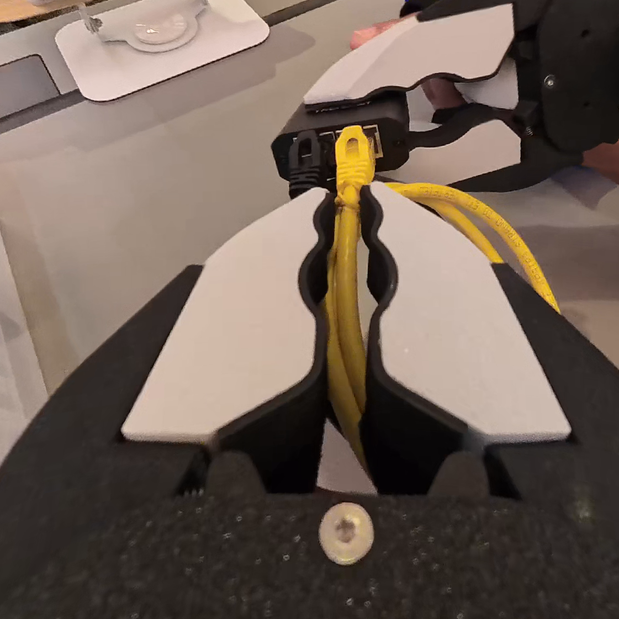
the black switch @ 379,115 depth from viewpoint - 6 inches
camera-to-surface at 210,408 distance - 3 inches
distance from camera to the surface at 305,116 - 7 inches
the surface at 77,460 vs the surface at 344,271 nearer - The surface at 77,460
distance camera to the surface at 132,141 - 17 inches
